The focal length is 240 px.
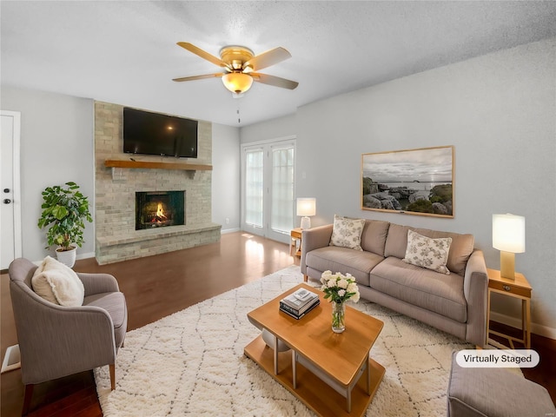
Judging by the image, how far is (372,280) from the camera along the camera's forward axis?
8.46 feet

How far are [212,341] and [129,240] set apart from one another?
2932 millimetres

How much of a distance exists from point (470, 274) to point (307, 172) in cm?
290

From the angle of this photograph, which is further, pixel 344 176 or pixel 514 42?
pixel 344 176

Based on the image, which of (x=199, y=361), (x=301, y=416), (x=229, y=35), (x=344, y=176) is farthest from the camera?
(x=344, y=176)

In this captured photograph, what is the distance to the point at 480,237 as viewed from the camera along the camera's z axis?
2678mm

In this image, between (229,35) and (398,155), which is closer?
(229,35)

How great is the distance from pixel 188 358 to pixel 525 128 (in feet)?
12.2

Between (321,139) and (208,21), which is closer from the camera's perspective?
(208,21)

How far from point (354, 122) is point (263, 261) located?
2.68 m

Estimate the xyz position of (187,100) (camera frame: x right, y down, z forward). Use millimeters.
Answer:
(-1538, -1832, 4113)

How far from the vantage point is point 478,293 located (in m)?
1.94

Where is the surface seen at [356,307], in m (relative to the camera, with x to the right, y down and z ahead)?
(0.87, 1.09, 2.69)

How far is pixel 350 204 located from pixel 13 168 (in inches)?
200

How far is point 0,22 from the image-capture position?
82.2 inches

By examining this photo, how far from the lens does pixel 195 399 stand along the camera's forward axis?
1.57m

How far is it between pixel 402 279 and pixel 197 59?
10.4ft

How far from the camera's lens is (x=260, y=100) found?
4.13 meters

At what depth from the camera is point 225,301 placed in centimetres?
279

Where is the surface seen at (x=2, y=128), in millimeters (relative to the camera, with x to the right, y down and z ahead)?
(-3969, -1156, 3494)

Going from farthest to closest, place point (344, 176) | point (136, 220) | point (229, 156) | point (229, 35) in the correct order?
point (229, 156), point (136, 220), point (344, 176), point (229, 35)

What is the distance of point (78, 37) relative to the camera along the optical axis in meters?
2.31

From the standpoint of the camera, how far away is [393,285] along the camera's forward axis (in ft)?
7.88
